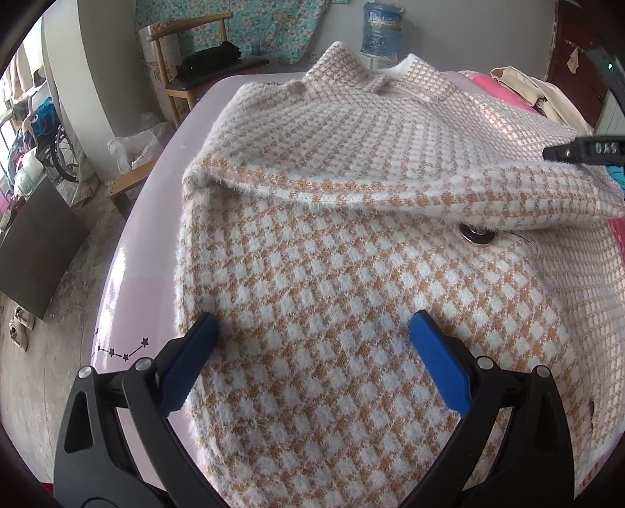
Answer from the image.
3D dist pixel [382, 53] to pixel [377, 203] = 1527 millimeters
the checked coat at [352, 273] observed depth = 116 millimeters
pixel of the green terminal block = not in this picture
